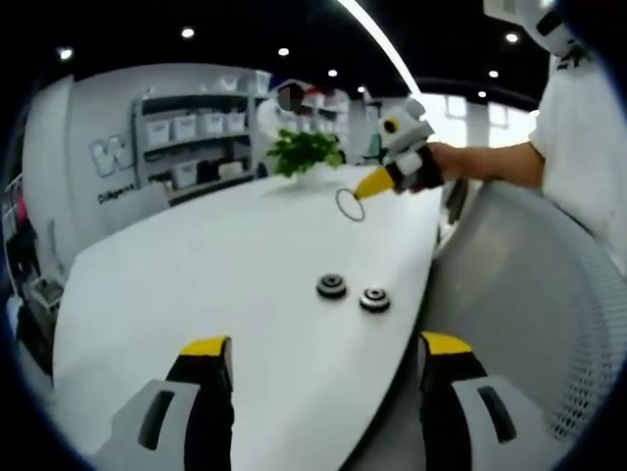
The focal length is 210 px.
Operator: 26 millimeters: is the small round metal wheel located at x=331, y=285 wider than that? Format: JSON
Robot: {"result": true}
Operator: How much distance separates the camera from the small round metal wheel located at x=331, y=285, in millimeters? Format: JSON
Robot: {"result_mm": 286}
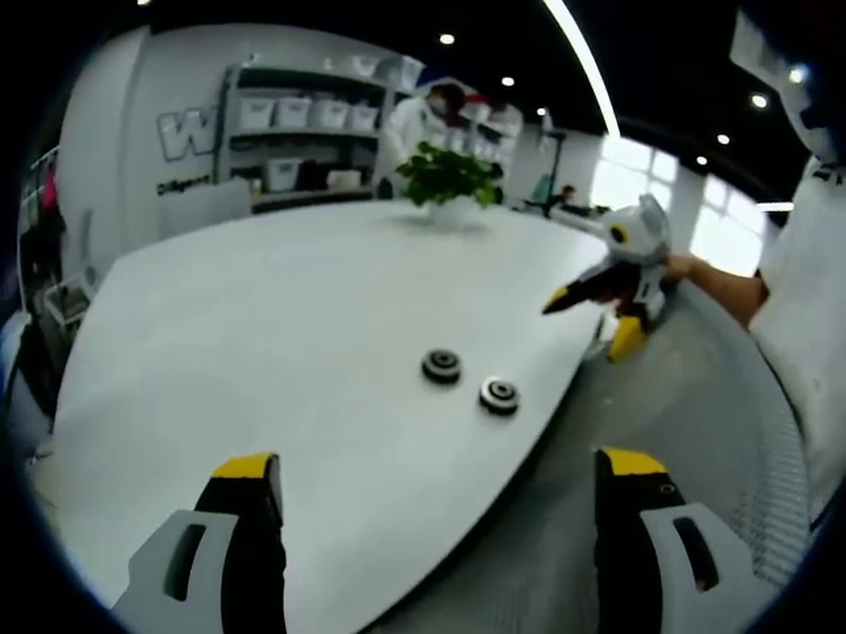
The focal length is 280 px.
Operator: How much distance separates the camera from the small round metal wheel located at x=442, y=363, in millimeters? Format: JSON
Robot: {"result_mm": 294}
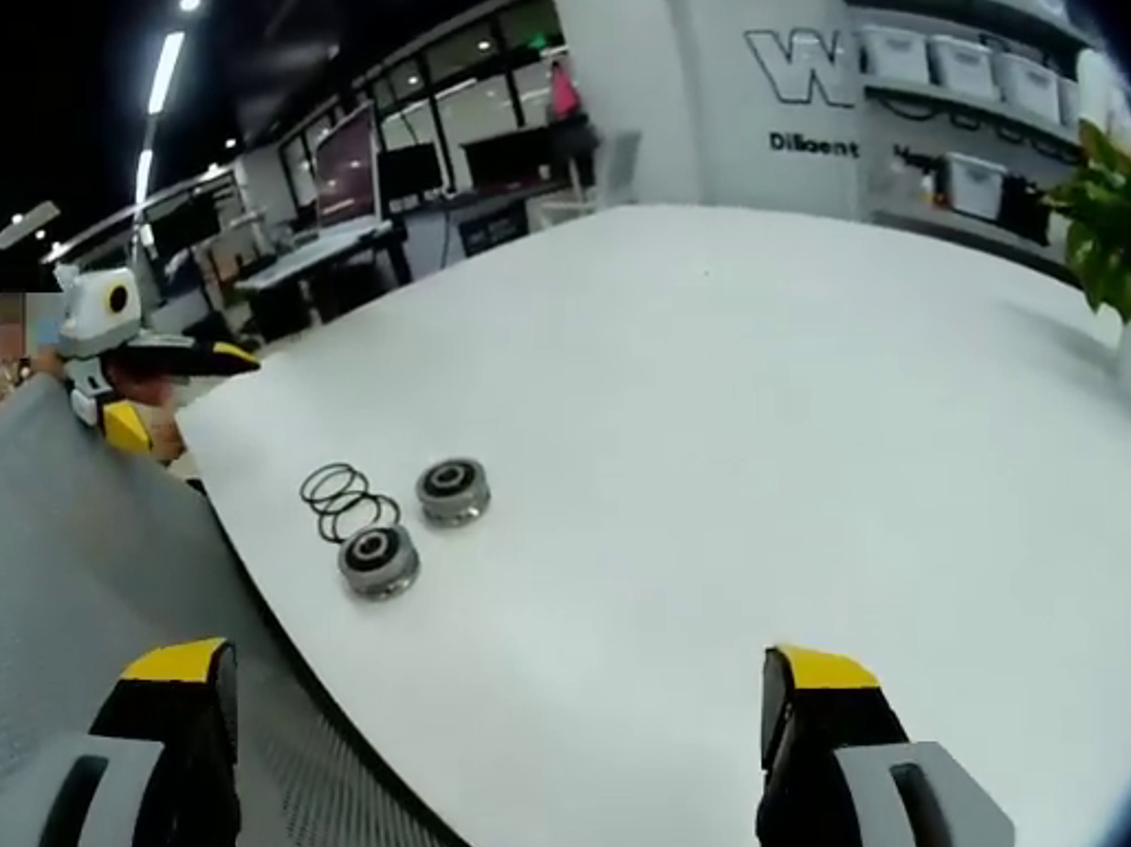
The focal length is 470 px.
Operator: How much distance separates the camera from the small round metal wheel located at x=454, y=489, in millimeters? Format: JSON
Robot: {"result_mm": 249}
